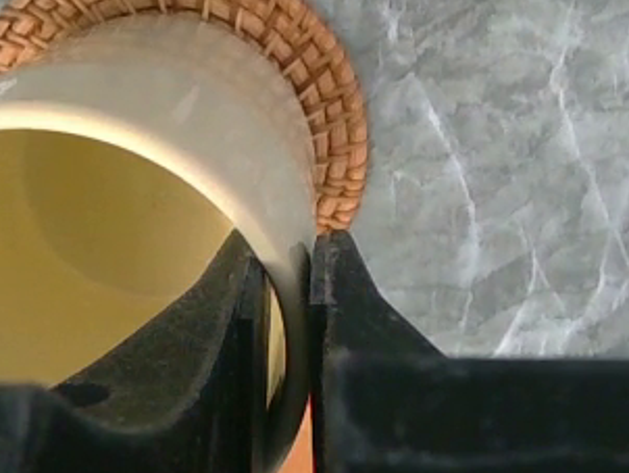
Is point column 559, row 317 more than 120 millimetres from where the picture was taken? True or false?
True.
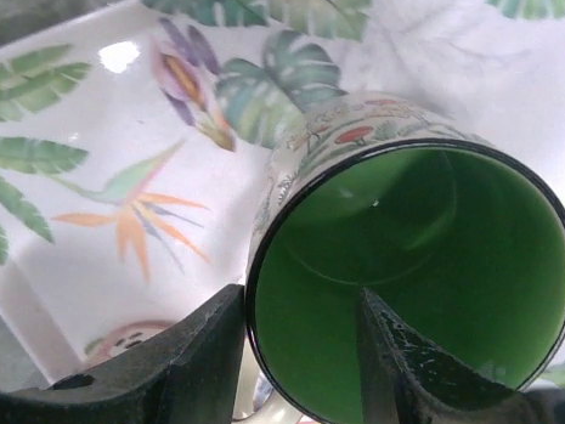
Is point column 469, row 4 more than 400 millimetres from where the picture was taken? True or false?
False.
